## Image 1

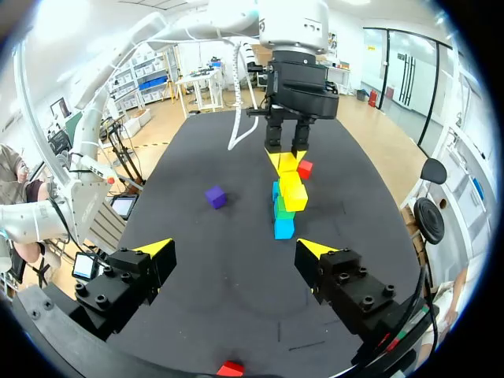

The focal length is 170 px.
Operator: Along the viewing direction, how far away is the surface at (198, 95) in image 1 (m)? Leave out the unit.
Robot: 2.52
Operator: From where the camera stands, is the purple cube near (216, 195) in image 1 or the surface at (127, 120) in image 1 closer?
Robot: purple cube near (216, 195) in image 1
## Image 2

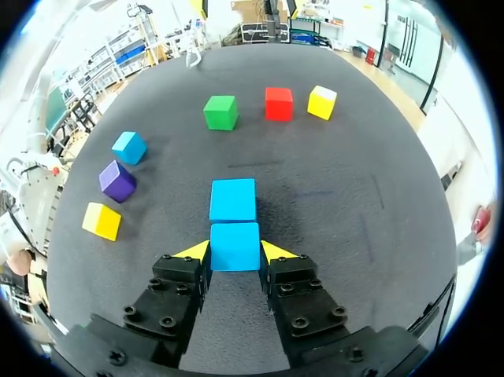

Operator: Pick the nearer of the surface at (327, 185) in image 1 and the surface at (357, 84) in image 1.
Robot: surface at (327, 185) in image 1
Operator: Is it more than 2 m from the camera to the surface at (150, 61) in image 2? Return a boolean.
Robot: True
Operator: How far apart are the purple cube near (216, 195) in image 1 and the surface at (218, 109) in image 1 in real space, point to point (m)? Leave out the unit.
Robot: 2.74
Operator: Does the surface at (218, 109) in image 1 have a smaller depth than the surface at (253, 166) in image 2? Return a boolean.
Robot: False
